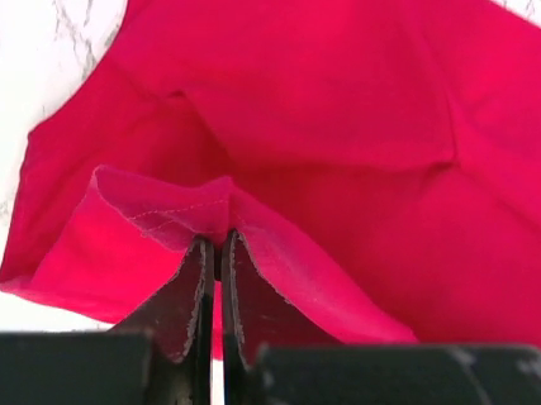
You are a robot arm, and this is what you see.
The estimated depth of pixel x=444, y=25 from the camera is 11.7 in.
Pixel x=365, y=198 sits 12.0 in from the camera.
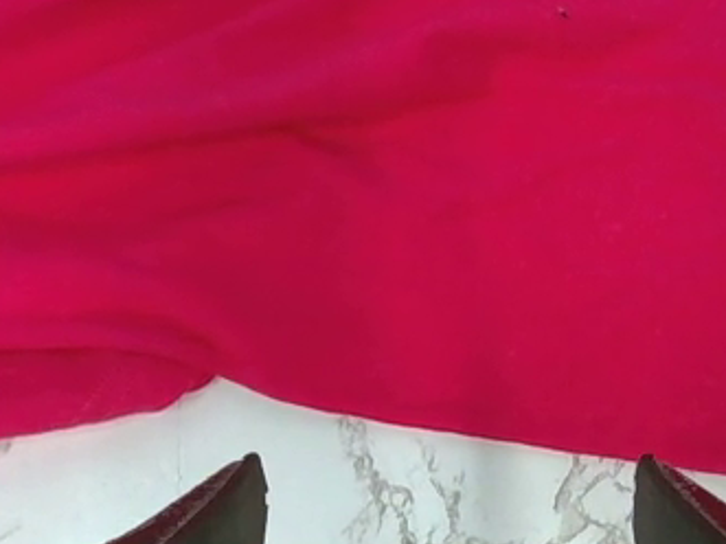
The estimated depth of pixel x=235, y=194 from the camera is 12.0 in.
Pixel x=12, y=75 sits 12.7 in from the camera.
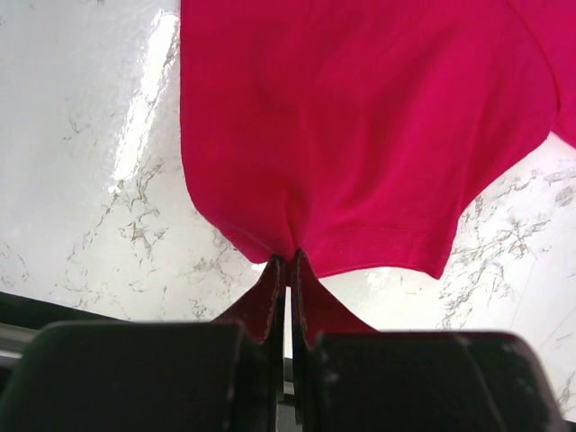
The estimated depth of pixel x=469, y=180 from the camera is 7.5 in.
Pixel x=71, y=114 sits 5.9 in from the camera.
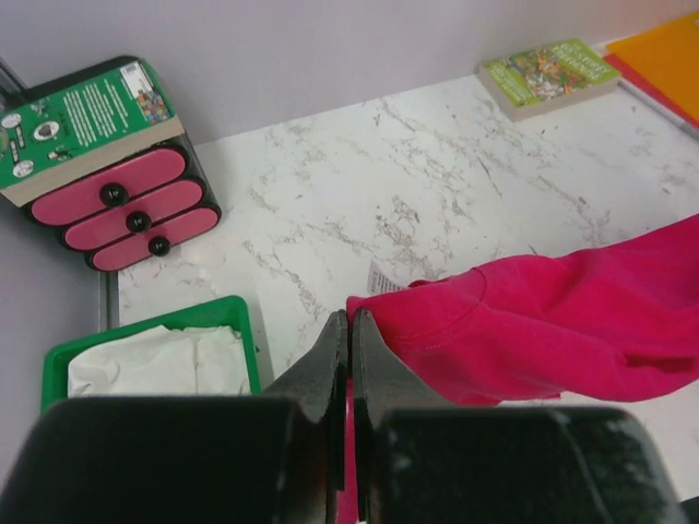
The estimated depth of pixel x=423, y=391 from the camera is 3.2 in.
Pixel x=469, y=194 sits 25.9 in from the camera.
